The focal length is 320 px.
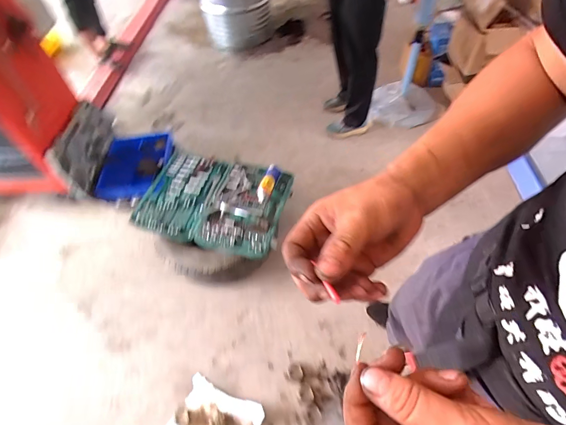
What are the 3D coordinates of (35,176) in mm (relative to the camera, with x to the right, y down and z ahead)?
(-1231, -177, 1604)

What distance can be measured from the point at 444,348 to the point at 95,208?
1.84 metres

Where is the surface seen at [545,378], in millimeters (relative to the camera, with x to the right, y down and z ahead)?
(226, 143, 277)

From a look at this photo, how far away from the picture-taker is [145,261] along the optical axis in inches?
59.66

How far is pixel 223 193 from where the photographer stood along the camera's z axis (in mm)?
1441

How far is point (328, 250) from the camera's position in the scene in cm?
24.2

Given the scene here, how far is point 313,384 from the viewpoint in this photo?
1.18 meters

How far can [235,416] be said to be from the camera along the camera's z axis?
1.13m

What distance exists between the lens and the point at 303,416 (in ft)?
3.70

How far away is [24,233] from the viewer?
179.0 cm

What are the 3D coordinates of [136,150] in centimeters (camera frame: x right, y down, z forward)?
(-83.6, -35.1, 183.7)

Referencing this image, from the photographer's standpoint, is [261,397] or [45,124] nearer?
[261,397]

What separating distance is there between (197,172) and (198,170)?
22 mm

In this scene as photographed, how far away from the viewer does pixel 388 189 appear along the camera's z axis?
0.27 meters

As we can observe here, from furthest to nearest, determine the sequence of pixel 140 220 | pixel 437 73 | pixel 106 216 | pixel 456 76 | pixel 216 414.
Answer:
pixel 437 73, pixel 456 76, pixel 106 216, pixel 140 220, pixel 216 414

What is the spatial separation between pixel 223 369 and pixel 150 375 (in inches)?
10.82

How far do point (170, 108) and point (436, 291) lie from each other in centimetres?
255.4

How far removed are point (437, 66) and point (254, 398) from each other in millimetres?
2225

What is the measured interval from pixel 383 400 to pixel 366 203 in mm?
136

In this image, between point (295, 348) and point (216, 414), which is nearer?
point (216, 414)

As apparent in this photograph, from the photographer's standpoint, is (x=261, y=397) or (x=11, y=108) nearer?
(x=261, y=397)

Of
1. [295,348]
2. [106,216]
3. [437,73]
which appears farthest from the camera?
[437,73]

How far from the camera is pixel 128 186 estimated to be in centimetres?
168.1
